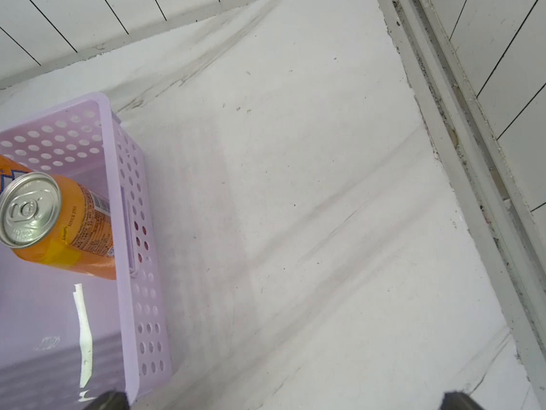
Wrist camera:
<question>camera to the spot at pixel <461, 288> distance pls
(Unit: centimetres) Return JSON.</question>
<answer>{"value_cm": 27.5}</answer>
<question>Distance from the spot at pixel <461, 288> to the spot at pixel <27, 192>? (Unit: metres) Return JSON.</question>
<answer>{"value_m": 0.356}</answer>
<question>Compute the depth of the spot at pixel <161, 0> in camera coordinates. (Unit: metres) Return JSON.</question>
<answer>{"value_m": 0.434}</answer>
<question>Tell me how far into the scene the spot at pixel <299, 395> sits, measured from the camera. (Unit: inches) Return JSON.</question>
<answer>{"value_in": 10.7}</answer>
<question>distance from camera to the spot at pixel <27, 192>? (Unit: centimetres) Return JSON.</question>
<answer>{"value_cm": 24.7}</answer>
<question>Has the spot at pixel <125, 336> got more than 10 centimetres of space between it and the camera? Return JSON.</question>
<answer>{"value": true}</answer>
